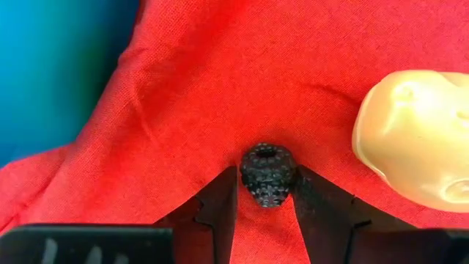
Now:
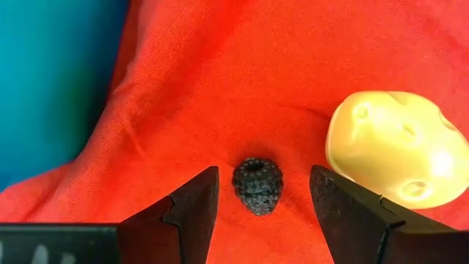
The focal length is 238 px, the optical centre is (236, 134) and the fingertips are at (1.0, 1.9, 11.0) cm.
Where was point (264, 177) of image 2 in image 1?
[277, 165]
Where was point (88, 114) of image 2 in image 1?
[99, 85]
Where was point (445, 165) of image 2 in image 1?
out of view
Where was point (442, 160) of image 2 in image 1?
out of view
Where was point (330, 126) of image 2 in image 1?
[360, 110]
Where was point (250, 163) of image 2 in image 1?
[261, 148]
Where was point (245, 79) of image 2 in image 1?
[266, 52]
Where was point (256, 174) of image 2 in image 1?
[268, 161]
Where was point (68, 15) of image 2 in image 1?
out of view
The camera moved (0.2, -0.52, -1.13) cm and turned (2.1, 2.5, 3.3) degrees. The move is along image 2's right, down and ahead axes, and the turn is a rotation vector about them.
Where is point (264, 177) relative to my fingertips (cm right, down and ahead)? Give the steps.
Same point in image 1: (277, 165)
Lens distortion: small
Corrected for the turn = (277, 165) rotated by (-2.1, -2.5, -3.3) degrees = (269, 172)
Shift in x = 269 - 264 = 5 px, too small to triangulate
Depth ~ 11.2 cm
Right of the camera = (x - centre x) * depth / focal length = (264 - 236) * 11.2 / 238 = 1.3 cm
Down from the camera = (y - centre y) * depth / focal length = (177 - 134) * 11.2 / 238 = 2.0 cm
Offset = (right, down, depth) - fingertips = (1.3, 2.0, 11.2) - (1.0, 1.9, 11.0) = (0.3, 0.1, 0.2) cm
Is that point where the fingertips would close? yes
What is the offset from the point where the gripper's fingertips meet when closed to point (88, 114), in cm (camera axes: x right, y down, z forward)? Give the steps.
Same point in image 1: (99, 85)
Lens distortion: small
Corrected for the turn = (99, 85) rotated by (-2.1, -2.5, -3.3) degrees = (83, 101)
Shift in y = 101 - 114 = -13 px
Pixels from centre = 101 - 134 = -33 px
Depth = (focal length * move down - pixels from centre * move ahead) / shift = (238 * (-0.52) - (-33) * (-1.13)) / (-13) = (-123.76 - 37.29) / (-13) = -161.05 / (-13) = 12.4 cm
Right of the camera = (x - centre x) * depth / focal length = (88 - 236) * 12.4 / 238 = -7.7 cm
Down from the camera = (y - centre y) * depth / focal length = (114 - 134) * 12.4 / 238 = -1.0 cm
Offset = (right, down, depth) - fingertips = (-7.7, -1.0, 12.4) - (1.0, 1.9, 11.0) = (-8.7, -2.9, 1.4) cm
Is that point where the fingertips would close? no
